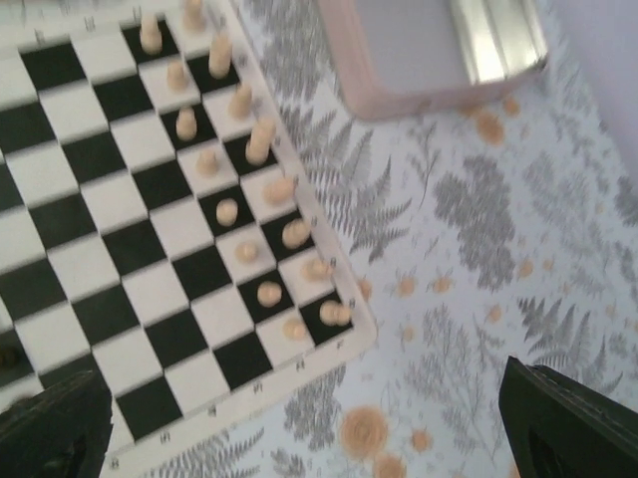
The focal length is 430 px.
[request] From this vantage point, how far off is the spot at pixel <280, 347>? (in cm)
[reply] About 33.6 cm
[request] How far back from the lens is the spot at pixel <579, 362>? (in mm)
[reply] About 421 mm
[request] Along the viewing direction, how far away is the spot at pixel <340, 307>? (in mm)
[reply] About 352 mm
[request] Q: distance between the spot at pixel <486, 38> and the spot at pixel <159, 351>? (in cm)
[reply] About 41.2 cm
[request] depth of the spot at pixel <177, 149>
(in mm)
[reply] About 332 mm
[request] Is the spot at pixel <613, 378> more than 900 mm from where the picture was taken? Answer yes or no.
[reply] No
